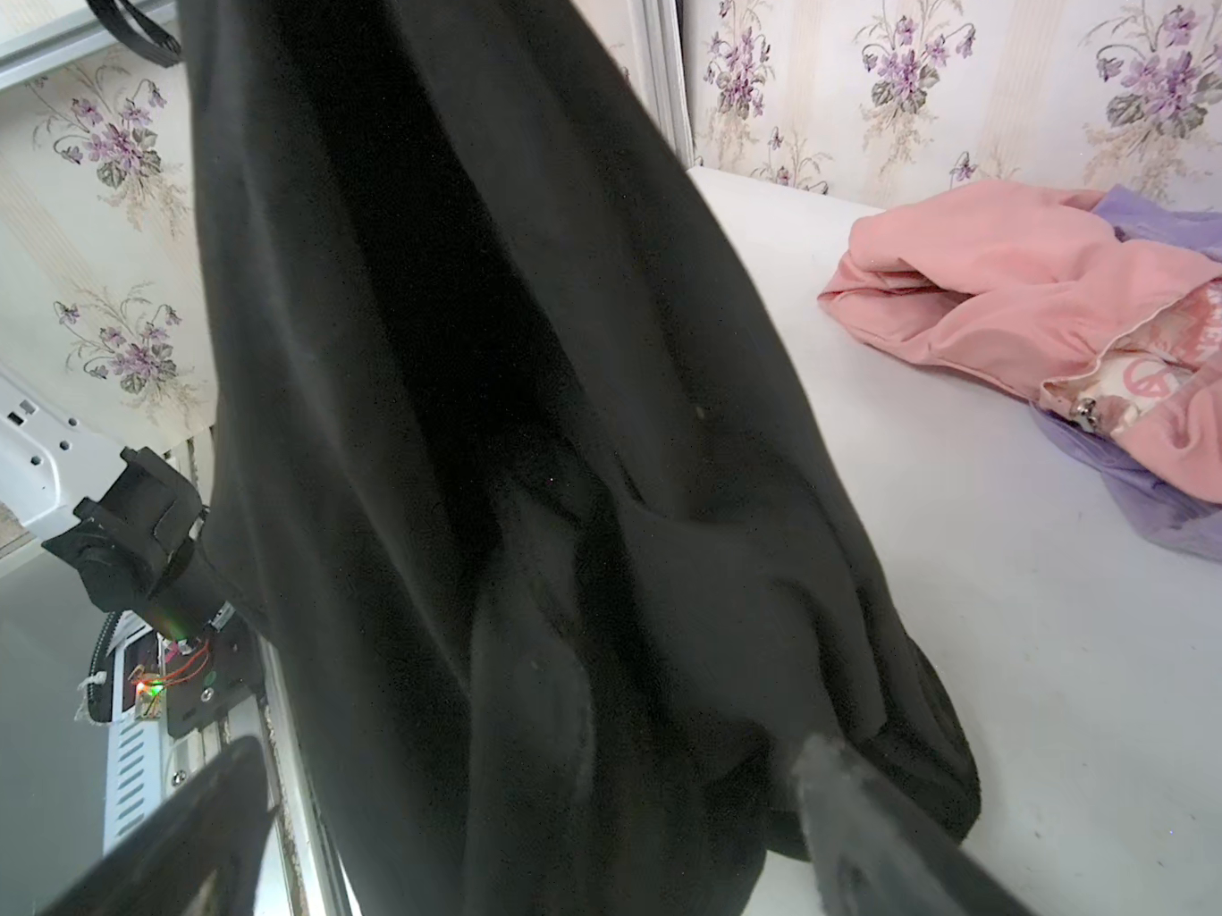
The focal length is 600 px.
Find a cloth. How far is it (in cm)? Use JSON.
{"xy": [984, 281], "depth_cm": 41.8}
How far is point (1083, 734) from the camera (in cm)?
28.5
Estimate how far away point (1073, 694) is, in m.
0.30
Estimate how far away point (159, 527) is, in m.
0.45
